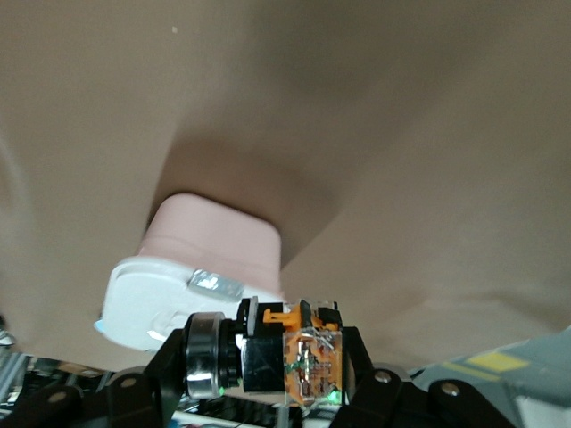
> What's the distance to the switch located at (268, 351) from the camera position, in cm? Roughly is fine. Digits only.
14
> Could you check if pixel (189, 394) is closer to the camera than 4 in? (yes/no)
No
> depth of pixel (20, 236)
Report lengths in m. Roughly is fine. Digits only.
0.66
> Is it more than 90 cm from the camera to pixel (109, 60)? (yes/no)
No
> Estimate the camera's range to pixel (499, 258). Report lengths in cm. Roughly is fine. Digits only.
57
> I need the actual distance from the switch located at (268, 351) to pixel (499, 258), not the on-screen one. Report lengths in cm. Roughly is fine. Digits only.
57
